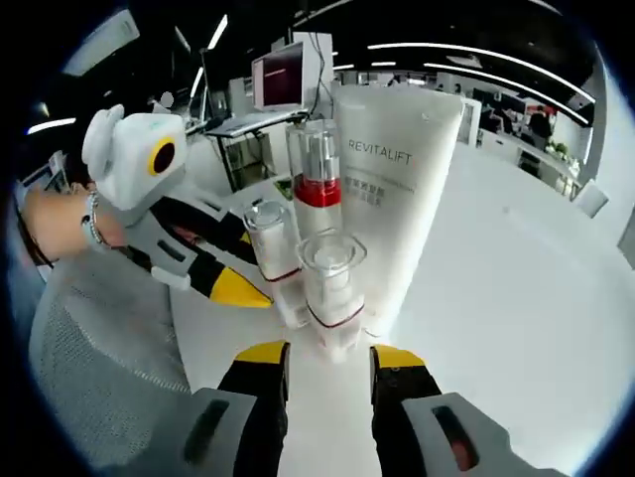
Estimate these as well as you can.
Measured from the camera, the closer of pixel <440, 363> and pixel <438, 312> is pixel <440, 363>.
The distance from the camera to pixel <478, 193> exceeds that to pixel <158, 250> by 27.6 centimeters.
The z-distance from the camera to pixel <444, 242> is 27.2 centimeters.
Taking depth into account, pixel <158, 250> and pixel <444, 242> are 32.8 centimeters apart.
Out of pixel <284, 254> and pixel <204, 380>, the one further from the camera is pixel <204, 380>.
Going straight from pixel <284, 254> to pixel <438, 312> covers 17.1 centimeters.
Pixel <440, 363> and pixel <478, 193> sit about 41.3 centimeters from each other.
